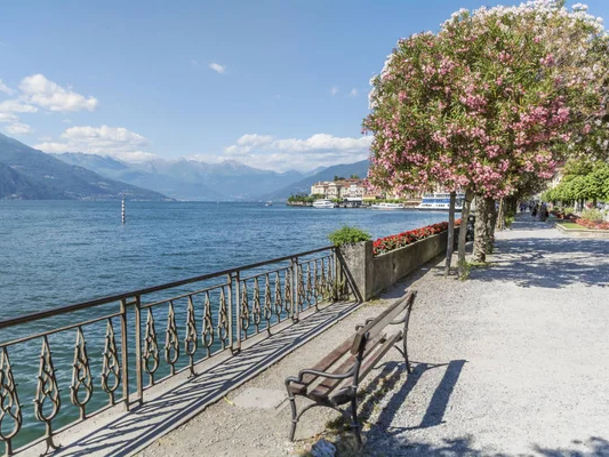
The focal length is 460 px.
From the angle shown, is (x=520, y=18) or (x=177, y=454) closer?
(x=177, y=454)

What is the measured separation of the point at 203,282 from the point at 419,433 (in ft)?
71.6

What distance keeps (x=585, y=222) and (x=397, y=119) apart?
25.9m

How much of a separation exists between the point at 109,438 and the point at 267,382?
1.97 metres

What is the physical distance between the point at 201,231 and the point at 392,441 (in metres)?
66.2

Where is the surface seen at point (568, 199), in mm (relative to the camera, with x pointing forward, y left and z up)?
(72579, -41689, 4595)

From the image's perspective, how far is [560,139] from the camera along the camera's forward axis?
1434 cm

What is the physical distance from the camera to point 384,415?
4842 millimetres

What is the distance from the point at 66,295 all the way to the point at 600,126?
25.2 metres

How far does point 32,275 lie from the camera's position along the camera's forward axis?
28.9m

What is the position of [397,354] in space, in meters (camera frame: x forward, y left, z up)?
(6.82, -1.37, -1.86)

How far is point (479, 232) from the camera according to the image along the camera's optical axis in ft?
56.1

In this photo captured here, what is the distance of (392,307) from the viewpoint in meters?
5.10

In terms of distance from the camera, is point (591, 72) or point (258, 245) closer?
point (591, 72)

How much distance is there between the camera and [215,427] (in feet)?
15.1

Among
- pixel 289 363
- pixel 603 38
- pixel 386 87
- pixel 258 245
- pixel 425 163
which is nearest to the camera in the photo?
pixel 289 363

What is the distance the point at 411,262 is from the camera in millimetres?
14486

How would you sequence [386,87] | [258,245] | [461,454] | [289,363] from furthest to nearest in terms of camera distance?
[258,245], [386,87], [289,363], [461,454]

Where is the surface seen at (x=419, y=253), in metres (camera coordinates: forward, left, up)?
(15.70, -3.93, -0.84)

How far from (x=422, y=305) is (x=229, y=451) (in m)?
6.78

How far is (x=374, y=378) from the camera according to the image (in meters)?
5.85

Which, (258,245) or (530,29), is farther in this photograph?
(258,245)

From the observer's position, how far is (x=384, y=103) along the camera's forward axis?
1395 cm
